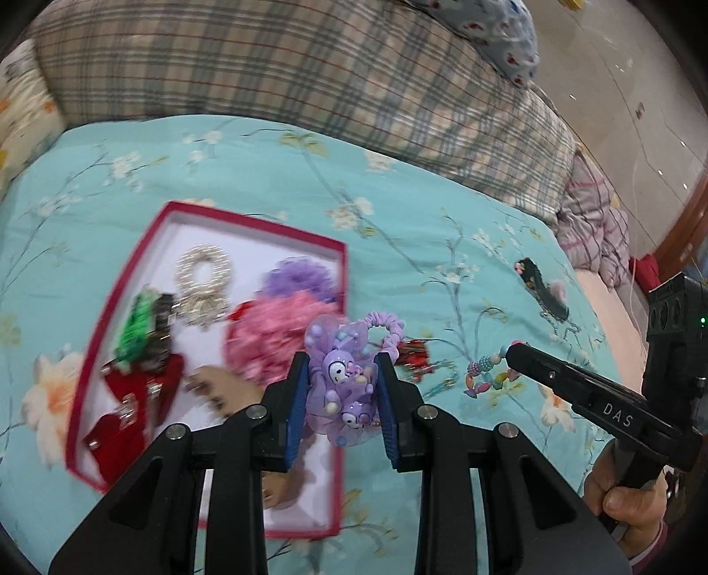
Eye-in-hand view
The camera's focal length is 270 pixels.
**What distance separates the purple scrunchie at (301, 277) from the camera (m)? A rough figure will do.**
approximately 0.25 m

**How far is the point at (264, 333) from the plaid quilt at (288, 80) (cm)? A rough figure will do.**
approximately 37 cm

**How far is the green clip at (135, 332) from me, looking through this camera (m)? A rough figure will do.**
approximately 0.16 m

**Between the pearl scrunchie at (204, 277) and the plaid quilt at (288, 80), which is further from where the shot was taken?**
the plaid quilt

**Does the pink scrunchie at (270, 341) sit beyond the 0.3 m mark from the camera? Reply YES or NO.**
NO

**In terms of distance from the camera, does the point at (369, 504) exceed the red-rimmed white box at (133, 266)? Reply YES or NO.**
NO

